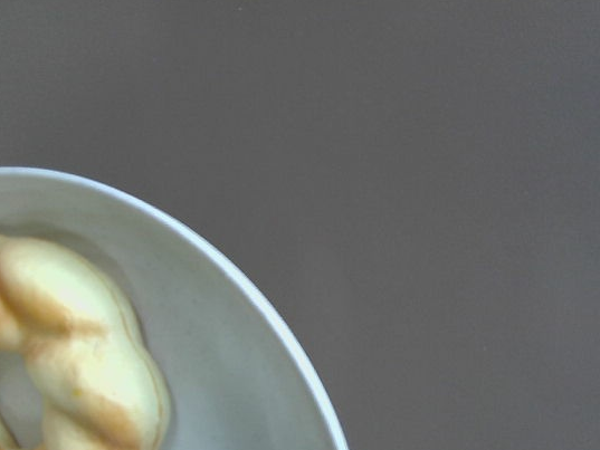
Question: Compute the depth of pixel (523, 297) in camera coordinates.
Answer: Estimated at 26.6 cm.

Question: Compute the depth of pixel (324, 146) in camera coordinates.
Answer: Estimated at 29.6 cm.

Question: Compute the depth of pixel (136, 225) in camera coordinates.
Answer: Estimated at 15.4 cm.

Question: Compute the depth of pixel (443, 385) in camera coordinates.
Answer: Estimated at 28.1 cm.

